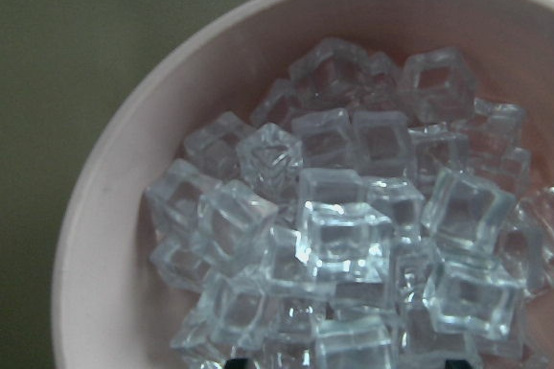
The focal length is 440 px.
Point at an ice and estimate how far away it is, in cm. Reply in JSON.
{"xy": [209, 146], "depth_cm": 17.0}
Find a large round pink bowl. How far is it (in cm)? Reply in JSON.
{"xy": [538, 53], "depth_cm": 14.7}
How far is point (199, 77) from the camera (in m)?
0.138
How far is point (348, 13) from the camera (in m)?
0.143
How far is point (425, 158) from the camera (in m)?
0.172
